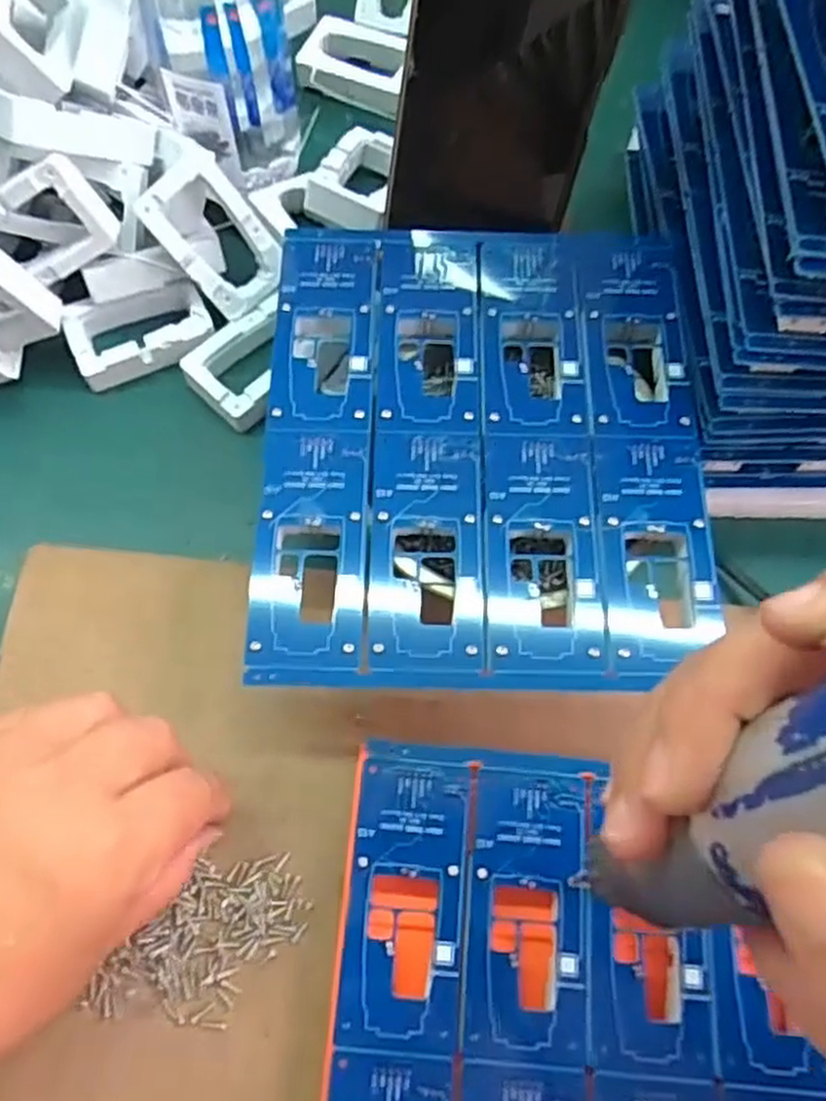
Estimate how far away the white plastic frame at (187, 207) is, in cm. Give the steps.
Endpoints: (163, 172), (267, 297)
Actual span ~ 7.2 cm
Apparent span = sqrt((267 - 163)**2 + (297 - 172)**2) = 163 px
Focal length ~ 780 px
Depth = focal length * actual span / apparent span = 780 * 7.2 / 163 = 34.5 cm
